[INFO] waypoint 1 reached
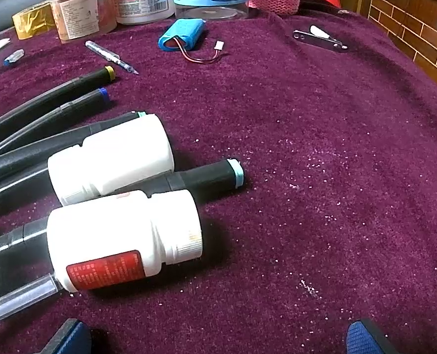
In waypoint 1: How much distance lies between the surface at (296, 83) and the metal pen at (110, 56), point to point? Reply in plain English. Straight line: 18.0 cm.
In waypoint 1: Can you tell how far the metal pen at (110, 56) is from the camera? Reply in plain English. It's about 27.7 cm away.
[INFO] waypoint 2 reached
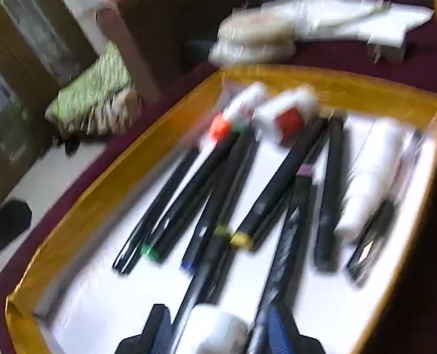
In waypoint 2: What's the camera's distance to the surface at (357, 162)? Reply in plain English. The camera is 18.0 cm from the surface at (357, 162).
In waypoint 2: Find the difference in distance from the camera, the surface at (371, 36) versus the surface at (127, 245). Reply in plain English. 10.2 cm.
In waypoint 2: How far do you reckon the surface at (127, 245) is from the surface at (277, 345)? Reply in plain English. 15.5 cm
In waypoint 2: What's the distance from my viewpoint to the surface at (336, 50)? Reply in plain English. 35.5 cm or so.
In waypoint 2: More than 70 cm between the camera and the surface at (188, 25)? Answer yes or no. yes
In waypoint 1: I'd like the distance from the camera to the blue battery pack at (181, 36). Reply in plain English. I'd estimate 27.5 cm.
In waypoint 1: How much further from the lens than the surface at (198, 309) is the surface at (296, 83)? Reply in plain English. Depth difference is 12.7 cm.
